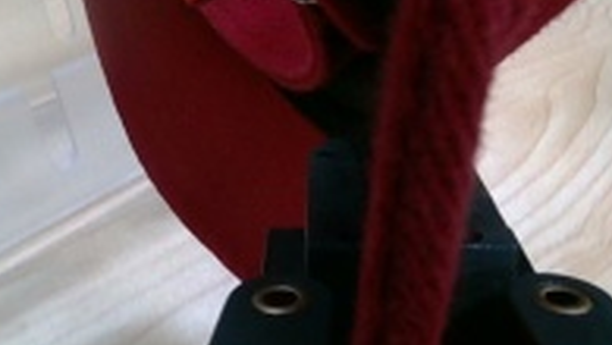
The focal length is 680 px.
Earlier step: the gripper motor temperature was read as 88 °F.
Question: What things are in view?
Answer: A red fabric item, black gripper parts with two metal-rimmed holes, a pale wood-grain surface and a whitish object at the left.

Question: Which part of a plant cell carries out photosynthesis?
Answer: The chloroplast

Question: Which is the more distant of point (205, 337) and the hat at (434, 14)?
Answer: point (205, 337)

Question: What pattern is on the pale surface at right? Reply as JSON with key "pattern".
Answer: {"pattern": "wood grain"}

Question: distance from camera to point (519, 142) in cm?
Answer: 31.4

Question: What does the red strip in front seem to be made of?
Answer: Woven fabric

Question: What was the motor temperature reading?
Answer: 88 °F

